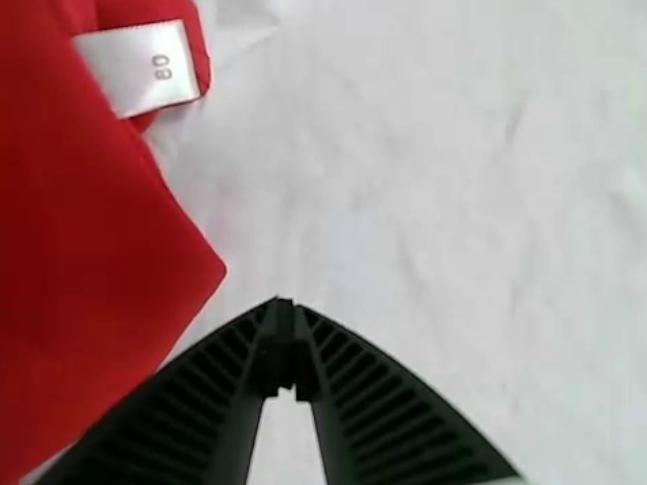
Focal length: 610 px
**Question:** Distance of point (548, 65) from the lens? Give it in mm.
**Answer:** Along the camera's viewing axis, point (548, 65) is 158 millimeters out.

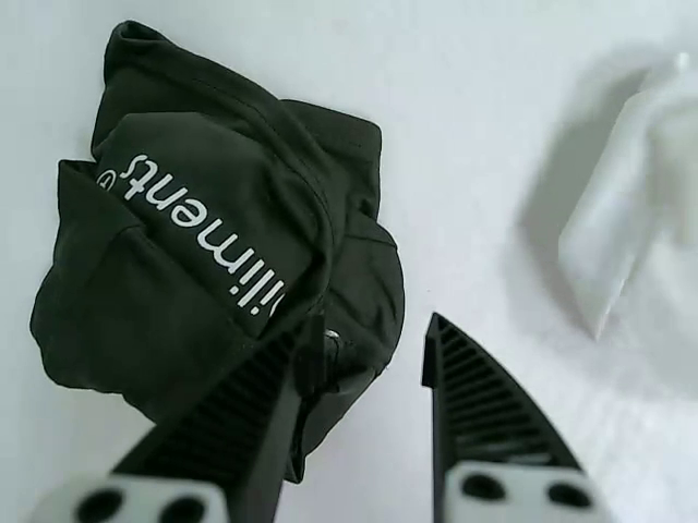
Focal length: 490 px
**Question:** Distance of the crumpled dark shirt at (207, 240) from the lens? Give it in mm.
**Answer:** Along the camera's viewing axis, the crumpled dark shirt at (207, 240) is 191 millimeters out.

